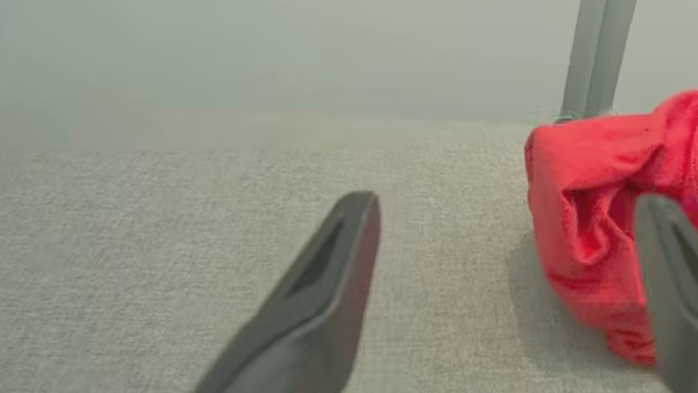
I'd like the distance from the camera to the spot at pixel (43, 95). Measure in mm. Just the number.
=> 822
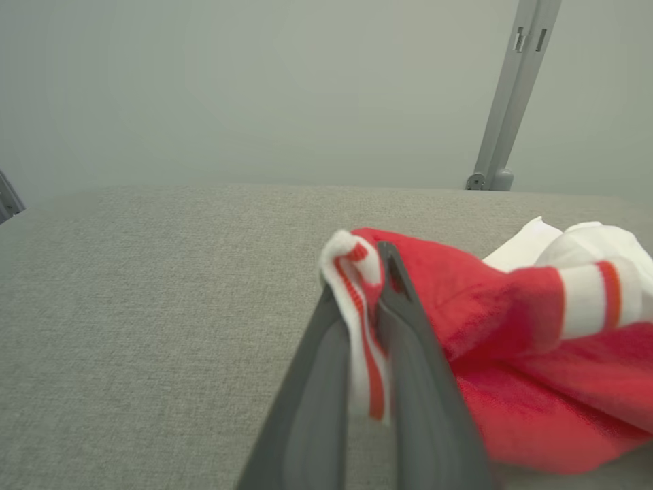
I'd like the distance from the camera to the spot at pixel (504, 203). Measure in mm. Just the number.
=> 334
